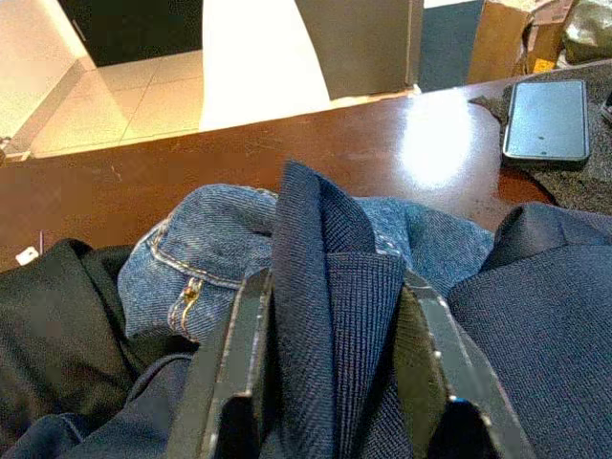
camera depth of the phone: 0.424 m.
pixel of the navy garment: 334,324
